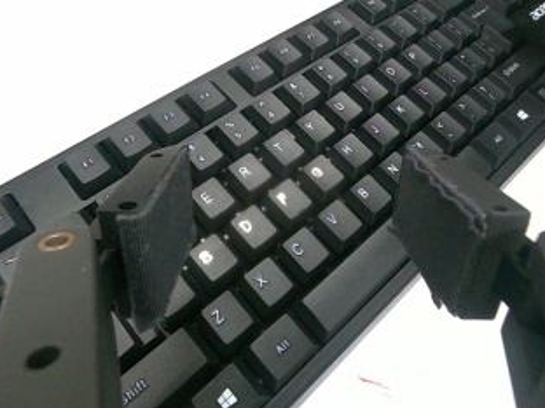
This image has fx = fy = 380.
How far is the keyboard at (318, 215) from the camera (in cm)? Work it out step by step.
Actual size ~ 12.9 cm
Edge pixels: (233, 60), (373, 315)
Apparent size = sqrt((373 - 233)**2 + (315 - 60)**2) = 291 px
Depth = focal length * actual size / apparent size = 380 * 12.9 / 291 = 16.8 cm
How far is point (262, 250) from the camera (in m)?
0.141
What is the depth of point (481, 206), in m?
0.077
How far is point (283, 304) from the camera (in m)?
0.135
